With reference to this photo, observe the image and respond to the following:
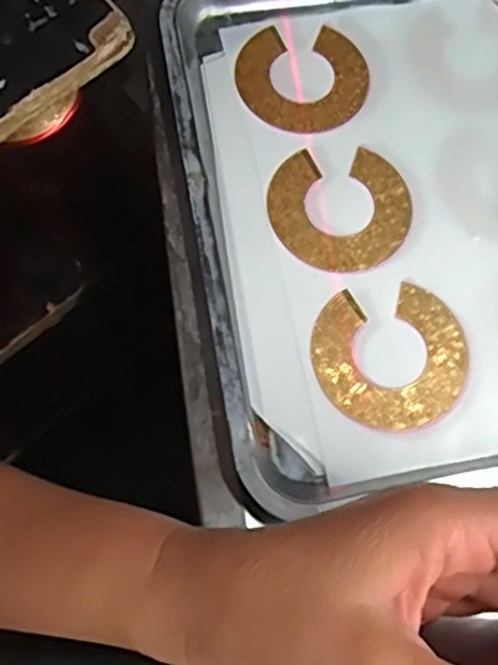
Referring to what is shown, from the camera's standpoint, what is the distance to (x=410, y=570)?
198 millimetres

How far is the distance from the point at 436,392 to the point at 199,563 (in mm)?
205

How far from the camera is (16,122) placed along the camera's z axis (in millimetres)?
350

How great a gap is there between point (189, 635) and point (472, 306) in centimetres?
25.6

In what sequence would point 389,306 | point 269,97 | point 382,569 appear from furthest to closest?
point 269,97, point 389,306, point 382,569

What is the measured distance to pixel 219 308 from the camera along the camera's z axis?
37.6 centimetres

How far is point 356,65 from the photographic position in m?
0.449

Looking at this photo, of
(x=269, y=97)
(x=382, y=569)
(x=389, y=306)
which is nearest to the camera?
(x=382, y=569)

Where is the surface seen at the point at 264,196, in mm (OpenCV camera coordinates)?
(10, -82, 411)

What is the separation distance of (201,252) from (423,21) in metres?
0.228

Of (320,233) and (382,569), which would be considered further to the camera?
(320,233)

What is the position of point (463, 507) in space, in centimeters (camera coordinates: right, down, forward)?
(6.2, 4.9, 20.3)

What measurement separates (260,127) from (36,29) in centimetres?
13.9

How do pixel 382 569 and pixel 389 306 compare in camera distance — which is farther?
pixel 389 306

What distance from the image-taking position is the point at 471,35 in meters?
0.453

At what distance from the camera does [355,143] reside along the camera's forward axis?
1.411 feet

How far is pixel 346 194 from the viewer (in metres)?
0.416

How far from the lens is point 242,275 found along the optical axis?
385 mm

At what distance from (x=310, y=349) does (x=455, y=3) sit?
0.266m

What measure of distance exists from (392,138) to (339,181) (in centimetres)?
4.7

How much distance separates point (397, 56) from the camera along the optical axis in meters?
0.449

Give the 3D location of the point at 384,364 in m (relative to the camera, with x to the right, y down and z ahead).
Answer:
(0.074, 0.016, 0.383)
